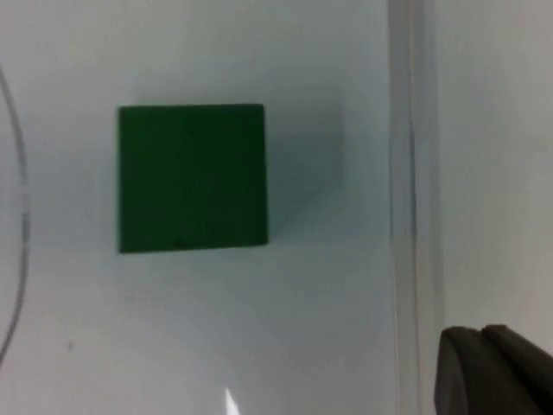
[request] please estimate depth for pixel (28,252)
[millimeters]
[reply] 226 millimeters
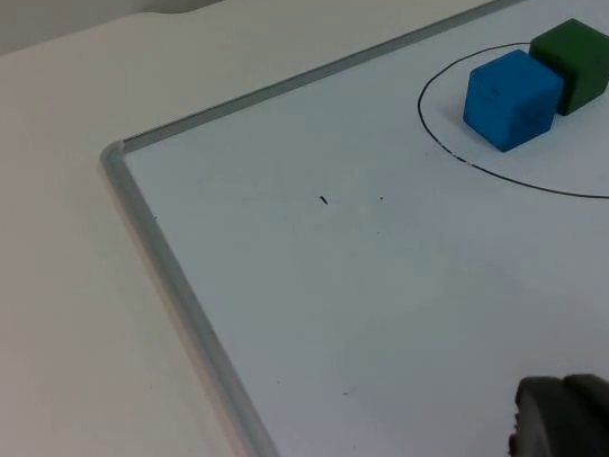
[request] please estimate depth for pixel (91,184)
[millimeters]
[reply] 557 millimeters
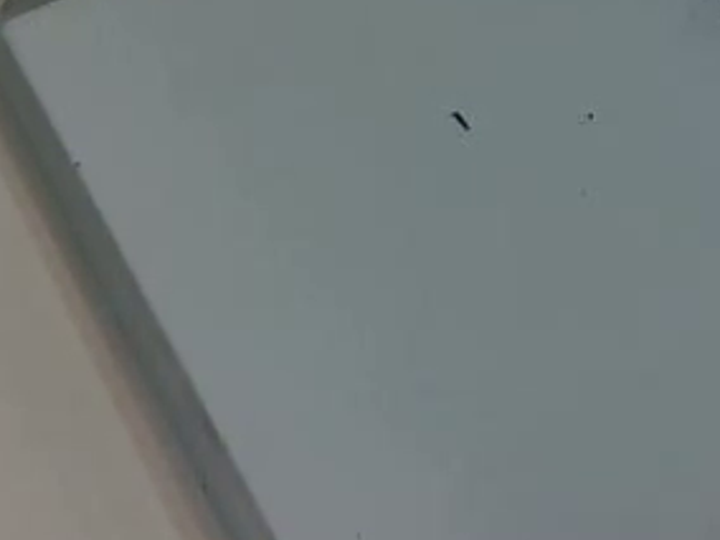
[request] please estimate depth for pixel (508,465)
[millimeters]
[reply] 440 millimeters
